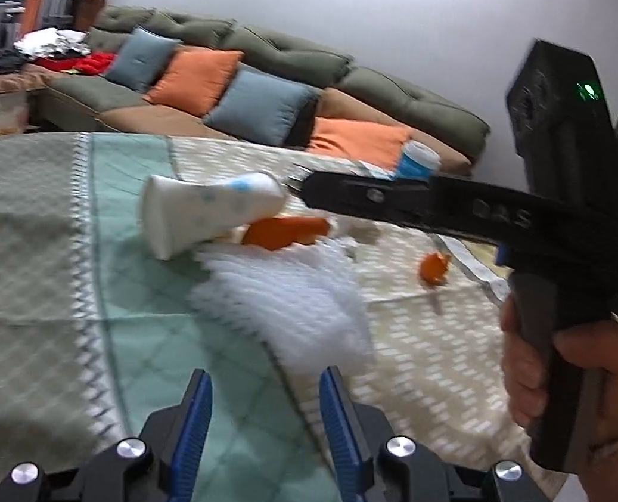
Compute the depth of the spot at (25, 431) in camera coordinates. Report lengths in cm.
8.9 cm

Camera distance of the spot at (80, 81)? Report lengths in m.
1.579 m

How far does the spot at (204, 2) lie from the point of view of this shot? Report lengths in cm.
192.3 cm

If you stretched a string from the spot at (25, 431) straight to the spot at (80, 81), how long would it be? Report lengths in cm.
213.4 cm

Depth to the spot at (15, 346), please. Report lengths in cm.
11.1 cm

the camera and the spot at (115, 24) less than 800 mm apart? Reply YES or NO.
NO

